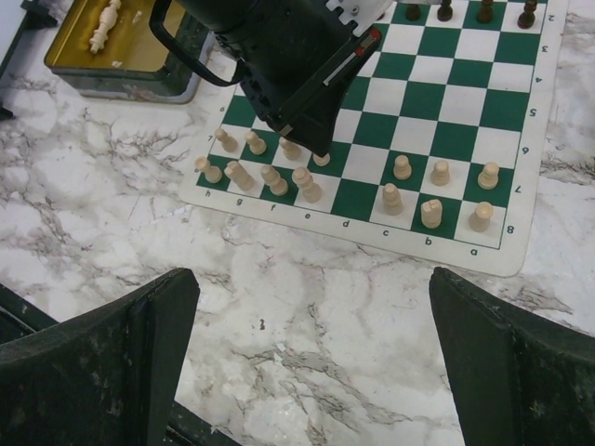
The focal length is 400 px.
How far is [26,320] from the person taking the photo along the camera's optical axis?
17.19 inches

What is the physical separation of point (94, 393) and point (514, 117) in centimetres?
37.7

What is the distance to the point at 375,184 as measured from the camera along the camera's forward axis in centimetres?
36.8

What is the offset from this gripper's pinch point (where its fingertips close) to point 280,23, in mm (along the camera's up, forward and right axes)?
(140, 94, -15)

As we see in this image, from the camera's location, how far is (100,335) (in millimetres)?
91

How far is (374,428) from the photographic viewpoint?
1.001 feet

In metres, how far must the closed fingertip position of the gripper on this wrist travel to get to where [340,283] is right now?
0.205

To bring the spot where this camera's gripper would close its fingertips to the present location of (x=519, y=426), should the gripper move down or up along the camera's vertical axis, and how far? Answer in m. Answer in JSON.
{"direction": "down", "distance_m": 0.021}

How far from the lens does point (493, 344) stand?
0.089 metres

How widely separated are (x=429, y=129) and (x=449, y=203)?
76mm

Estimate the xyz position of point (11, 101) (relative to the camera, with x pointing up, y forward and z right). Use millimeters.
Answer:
(161, 559, -378)

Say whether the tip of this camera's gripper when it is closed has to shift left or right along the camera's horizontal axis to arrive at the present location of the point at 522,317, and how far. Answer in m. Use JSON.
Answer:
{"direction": "right", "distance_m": 0.047}

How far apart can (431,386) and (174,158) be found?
339 mm

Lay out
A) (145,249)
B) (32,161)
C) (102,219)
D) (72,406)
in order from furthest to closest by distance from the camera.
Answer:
(32,161), (102,219), (145,249), (72,406)

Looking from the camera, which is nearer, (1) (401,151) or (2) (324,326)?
(2) (324,326)

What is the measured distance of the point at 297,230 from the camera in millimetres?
377

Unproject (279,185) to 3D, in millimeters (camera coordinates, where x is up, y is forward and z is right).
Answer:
(35, 383, -16)

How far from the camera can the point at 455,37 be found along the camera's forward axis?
39.4cm

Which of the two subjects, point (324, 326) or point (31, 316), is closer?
point (324, 326)

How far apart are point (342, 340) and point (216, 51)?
1.184 feet

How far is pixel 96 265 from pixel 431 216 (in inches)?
13.40

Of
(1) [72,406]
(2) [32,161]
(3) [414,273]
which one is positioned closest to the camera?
(1) [72,406]

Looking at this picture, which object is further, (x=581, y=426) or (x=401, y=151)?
(x=401, y=151)

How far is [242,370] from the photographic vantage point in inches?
13.81

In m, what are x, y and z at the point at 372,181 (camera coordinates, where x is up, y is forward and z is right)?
(0.038, 0.369, 0.070)

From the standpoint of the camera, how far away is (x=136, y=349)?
106mm

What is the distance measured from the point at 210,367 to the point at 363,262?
0.535ft
